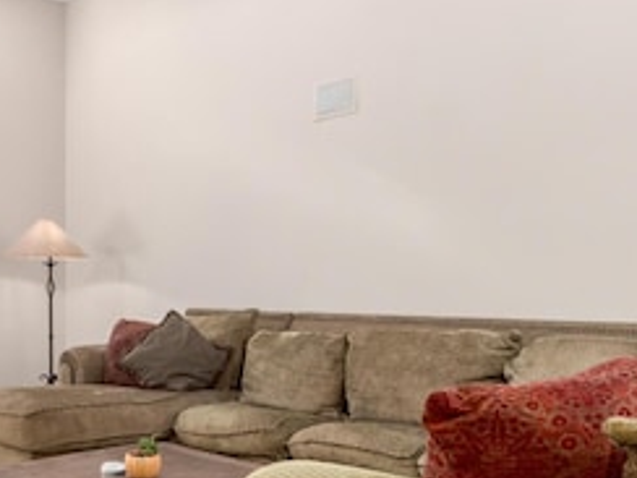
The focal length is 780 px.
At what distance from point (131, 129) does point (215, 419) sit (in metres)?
2.73

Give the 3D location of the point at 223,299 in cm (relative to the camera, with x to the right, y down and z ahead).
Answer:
(-62, 38, 489)

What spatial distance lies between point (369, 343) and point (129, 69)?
296 cm

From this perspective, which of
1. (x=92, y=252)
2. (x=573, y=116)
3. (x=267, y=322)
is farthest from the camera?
(x=92, y=252)

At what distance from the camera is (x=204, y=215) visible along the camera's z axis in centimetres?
503

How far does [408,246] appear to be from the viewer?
415cm

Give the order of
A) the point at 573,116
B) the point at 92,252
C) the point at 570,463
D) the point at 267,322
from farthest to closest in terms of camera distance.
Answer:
the point at 92,252 > the point at 267,322 > the point at 573,116 > the point at 570,463

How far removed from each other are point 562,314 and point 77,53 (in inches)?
161

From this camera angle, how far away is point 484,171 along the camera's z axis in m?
3.94

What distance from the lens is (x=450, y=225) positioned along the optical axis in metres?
4.02

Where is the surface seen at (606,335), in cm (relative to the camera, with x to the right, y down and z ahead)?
(107, 39, 339)

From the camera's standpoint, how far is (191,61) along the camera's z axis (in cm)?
514

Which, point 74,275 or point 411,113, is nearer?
point 411,113

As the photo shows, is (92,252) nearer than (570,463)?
No

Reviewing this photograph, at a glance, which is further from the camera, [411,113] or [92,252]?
[92,252]

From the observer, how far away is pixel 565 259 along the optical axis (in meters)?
3.70

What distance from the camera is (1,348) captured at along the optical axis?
18.0 feet

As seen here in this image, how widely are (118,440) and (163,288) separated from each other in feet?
6.11

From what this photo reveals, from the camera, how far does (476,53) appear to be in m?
3.99

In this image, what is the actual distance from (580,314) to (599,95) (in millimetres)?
912

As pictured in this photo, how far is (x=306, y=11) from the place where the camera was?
459 cm

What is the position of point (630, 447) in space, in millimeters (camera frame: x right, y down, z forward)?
(395, 282, 1143)

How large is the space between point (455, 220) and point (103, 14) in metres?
3.26
